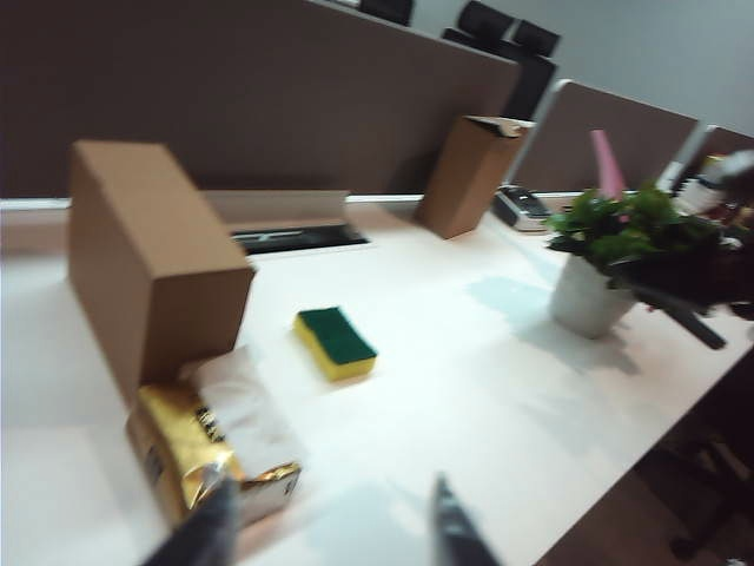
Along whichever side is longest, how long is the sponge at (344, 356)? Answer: 10.7 centimetres
